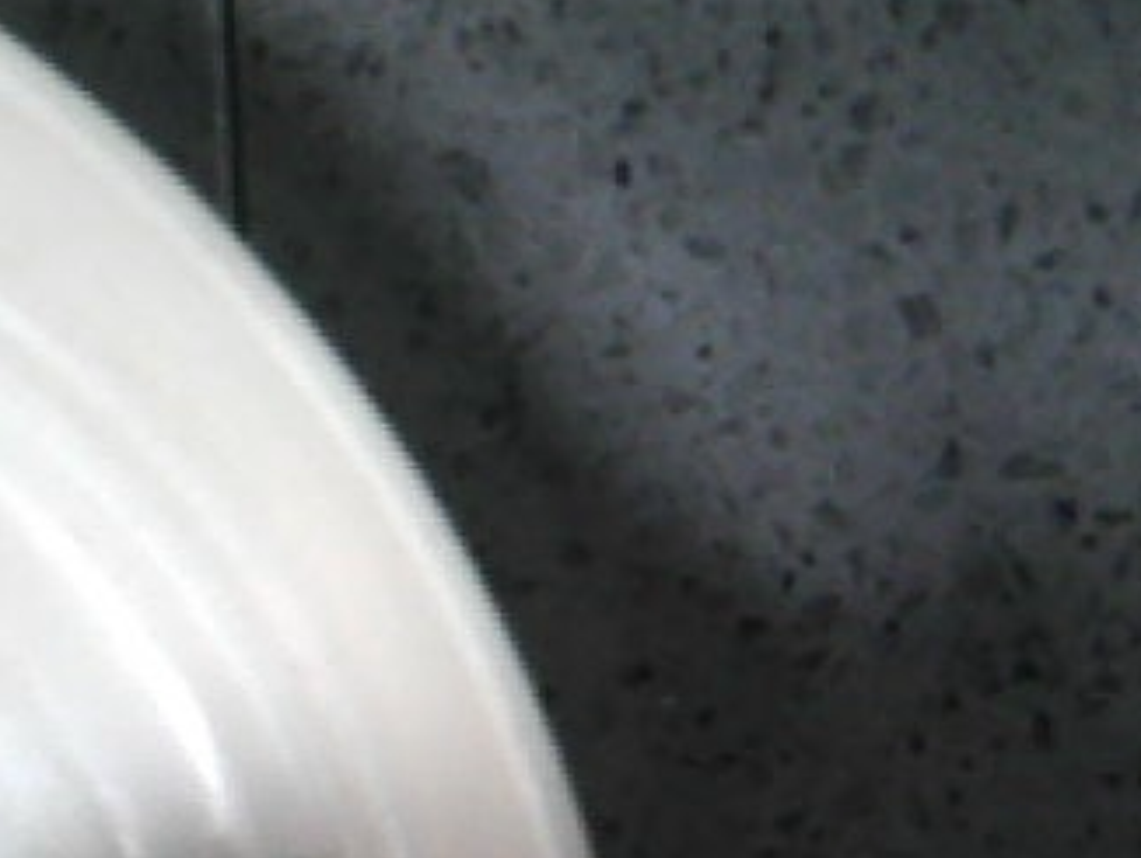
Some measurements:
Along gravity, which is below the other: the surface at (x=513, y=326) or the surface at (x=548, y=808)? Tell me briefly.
The one that's lower is the surface at (x=513, y=326).
